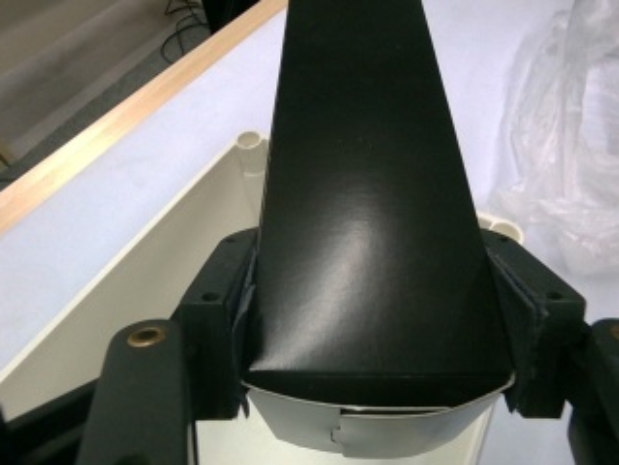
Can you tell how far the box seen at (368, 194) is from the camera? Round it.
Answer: 0.10 metres, roughly.
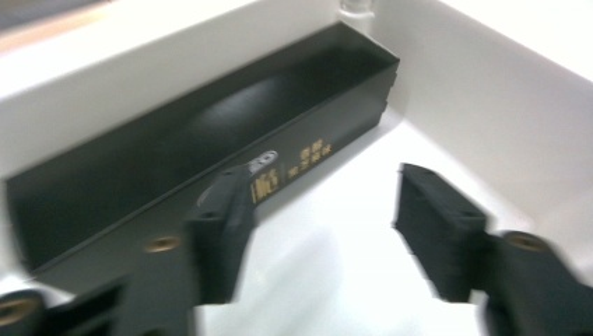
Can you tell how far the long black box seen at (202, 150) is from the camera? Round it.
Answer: 0.13 metres, roughly.
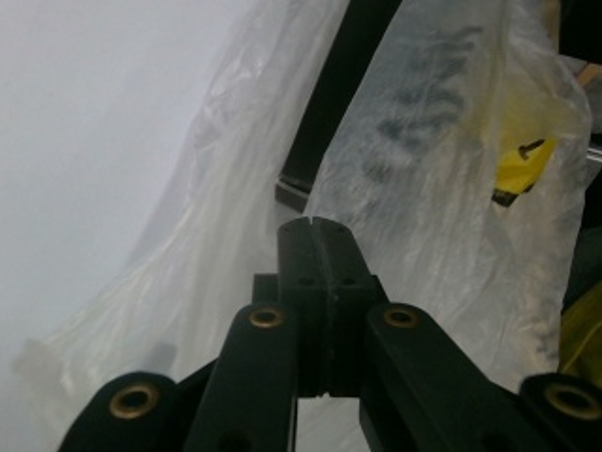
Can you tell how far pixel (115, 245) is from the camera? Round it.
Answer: 0.18 metres, roughly.
